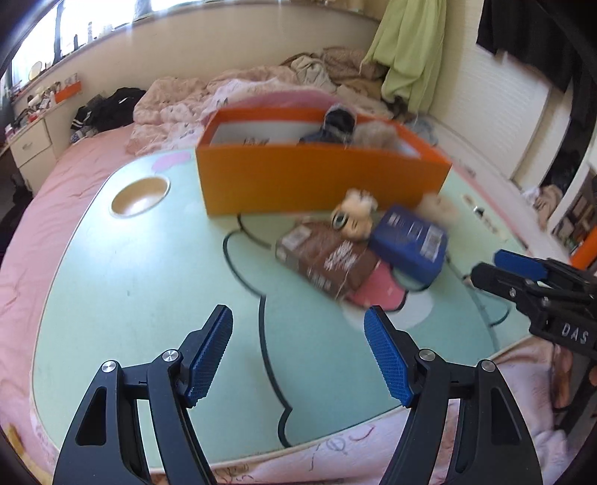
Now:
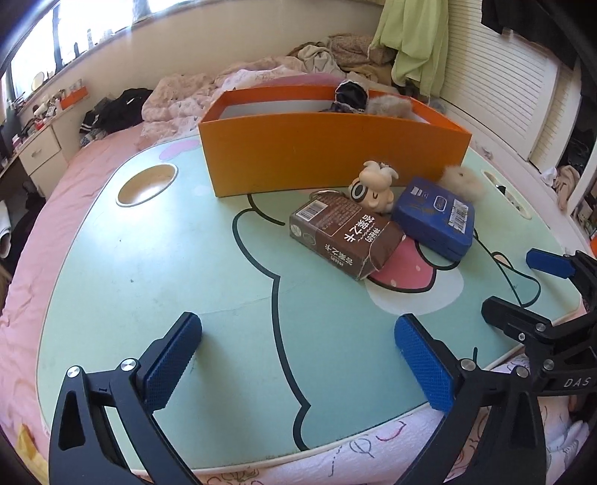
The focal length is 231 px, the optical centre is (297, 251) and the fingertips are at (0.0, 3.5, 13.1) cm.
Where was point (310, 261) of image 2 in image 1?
[293, 283]
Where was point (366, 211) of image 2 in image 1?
[344, 239]
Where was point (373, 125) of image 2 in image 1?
[358, 157]
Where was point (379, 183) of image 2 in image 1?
[358, 215]
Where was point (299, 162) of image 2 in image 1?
[287, 189]
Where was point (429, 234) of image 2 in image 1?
[402, 260]
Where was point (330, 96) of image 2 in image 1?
[318, 119]
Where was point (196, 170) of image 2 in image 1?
[188, 185]
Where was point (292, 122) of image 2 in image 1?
[283, 155]
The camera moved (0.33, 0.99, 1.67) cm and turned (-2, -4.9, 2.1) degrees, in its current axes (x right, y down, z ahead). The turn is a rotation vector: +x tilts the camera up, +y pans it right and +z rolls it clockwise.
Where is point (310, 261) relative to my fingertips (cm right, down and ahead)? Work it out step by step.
Match in image 1: (293, 283)
Lens distortion: small
Without the rotation = (293, 283) rotated by (2, 4.9, -2.1) degrees = (314, 275)
Shift in y = 275 - 261 = 14 px
Pixels from centre = 275 - 251 = 24 px
Depth = (focal length * move down - pixels from centre * move ahead) / shift = (231 * 0.99 - 24 * 1.67) / 14 = (228.69 - 40.08) / 14 = 188.61 / 14 = 13.5 cm
Right of the camera = (x - centre x) * depth / focal length = (310 - 297) * 13.5 / 231 = 0.8 cm
Down from the camera = (y - centre y) * depth / focal length = (261 - 251) * 13.5 / 231 = 0.6 cm
Offset = (right, down, depth) - fingertips = (0.8, 0.6, 13.5) - (0.0, 3.5, 13.1) = (0.8, -2.9, 0.4) cm
Would the fingertips close on that exact spot? no
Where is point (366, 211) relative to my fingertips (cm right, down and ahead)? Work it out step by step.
Match in image 1: (344, 239)
Lens distortion: too large to triangulate
Depth by eye: about 14.2 cm
Right of the camera: about 4.4 cm
Down from the camera: about -2.5 cm
Offset = (right, down, depth) - fingertips = (4.4, -2.5, 14.2) - (0.0, 3.5, 13.1) = (4.4, -6.0, 1.1) cm
Would the fingertips close on that exact spot? no
